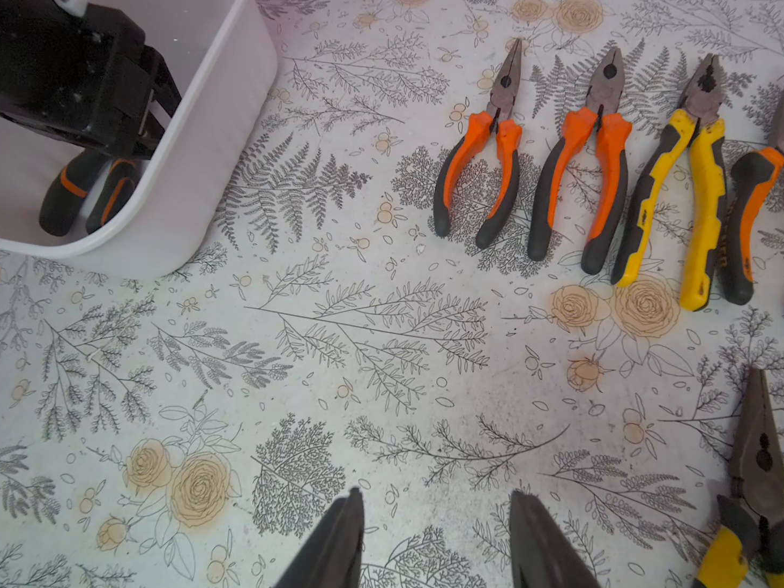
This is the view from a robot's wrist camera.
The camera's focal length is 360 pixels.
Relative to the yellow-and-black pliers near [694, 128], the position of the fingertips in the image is lower.
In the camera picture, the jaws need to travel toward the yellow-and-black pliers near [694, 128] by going up.
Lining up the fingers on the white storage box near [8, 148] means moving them 30 cm to the left and 7 cm up.
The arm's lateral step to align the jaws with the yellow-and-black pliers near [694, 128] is 17 cm to the right.
